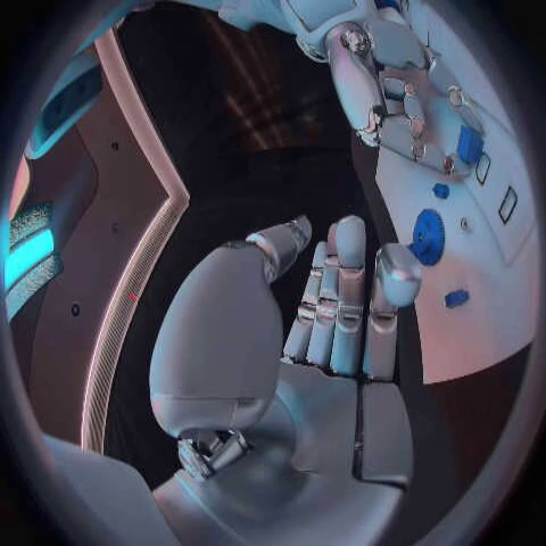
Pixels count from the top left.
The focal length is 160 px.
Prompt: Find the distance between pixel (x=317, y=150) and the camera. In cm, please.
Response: 109.3

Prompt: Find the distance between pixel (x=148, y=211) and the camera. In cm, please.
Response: 106.0

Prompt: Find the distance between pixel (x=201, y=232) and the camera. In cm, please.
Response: 115.1

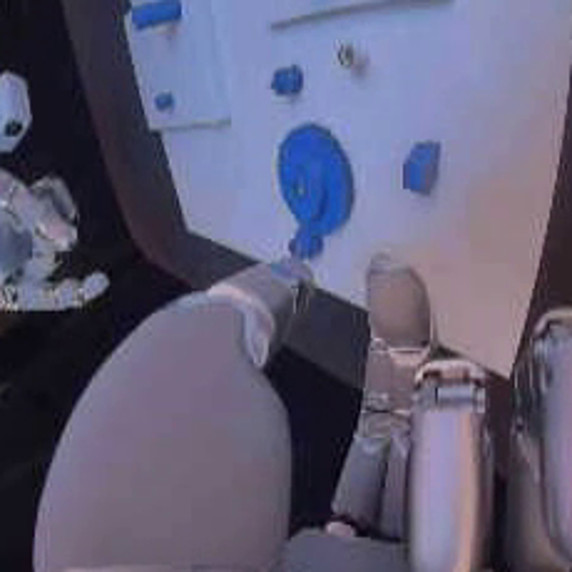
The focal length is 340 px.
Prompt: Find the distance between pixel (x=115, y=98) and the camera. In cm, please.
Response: 43.4

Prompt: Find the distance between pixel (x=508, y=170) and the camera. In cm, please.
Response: 14.2

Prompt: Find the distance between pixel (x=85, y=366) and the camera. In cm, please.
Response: 96.0

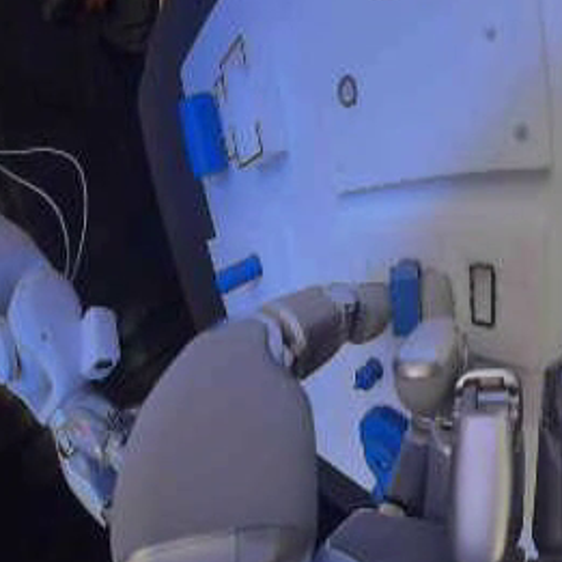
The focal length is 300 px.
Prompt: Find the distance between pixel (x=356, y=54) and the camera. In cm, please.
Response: 12.4

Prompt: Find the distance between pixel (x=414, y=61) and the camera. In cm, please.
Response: 10.1

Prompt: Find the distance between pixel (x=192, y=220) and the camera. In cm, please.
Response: 41.1

